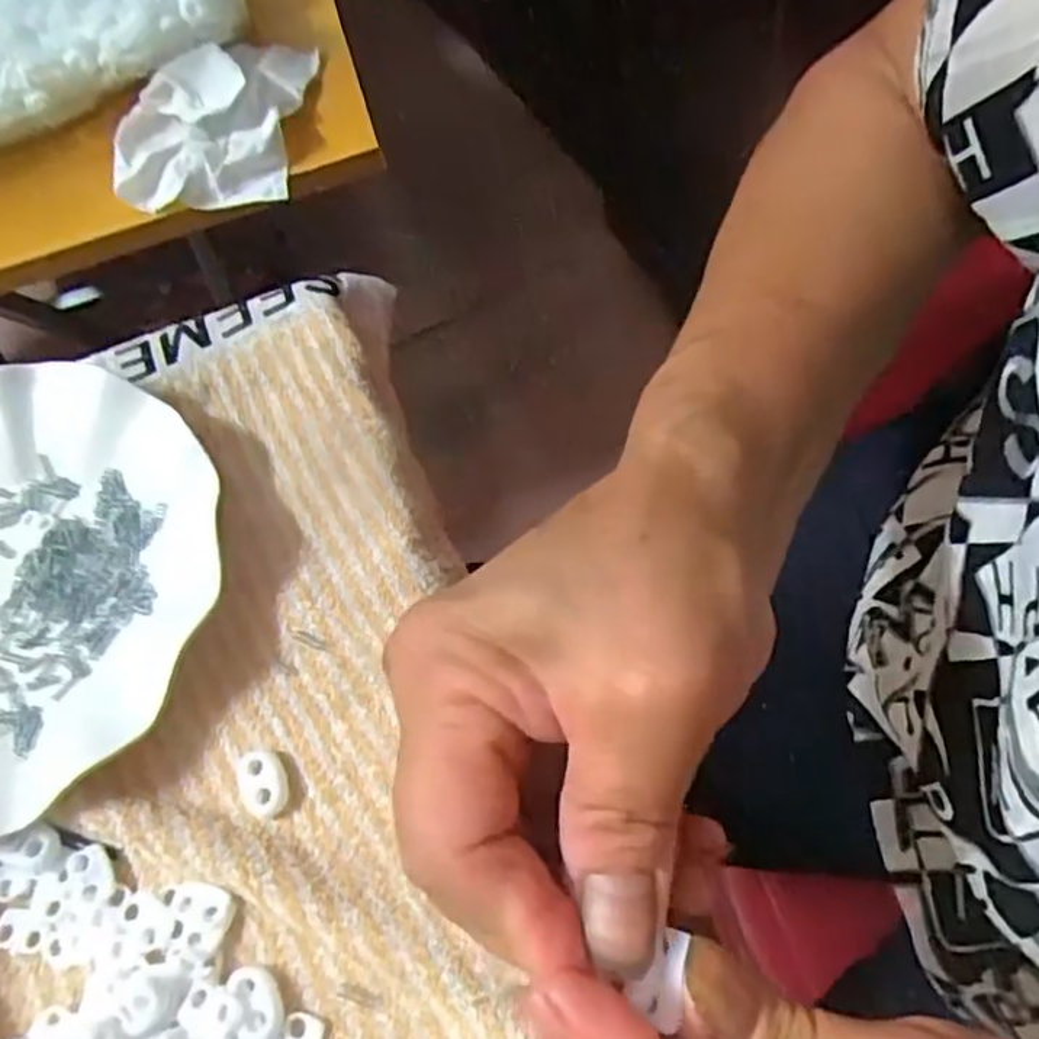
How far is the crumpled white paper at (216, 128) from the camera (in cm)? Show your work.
Edge pixels: (116, 194), (318, 53)
Physical size ≈ 12.2 cm
Size in pixels = sqrt((318 - 116)^2 + (194 - 53)^2) = 246 px
Focal length ≈ 860 px
Depth = focal length * physical size / size in pixels = 860 * 12.2 / 246 = 42.7 cm
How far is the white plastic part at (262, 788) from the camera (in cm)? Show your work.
Edge pixels: (262, 749), (262, 819)
Physical size ≈ 2.3 cm
Size in pixels = 819 - 749 = 70 px
Depth = focal length * physical size / size in pixels = 860 * 2.3 / 70 = 28.3 cm
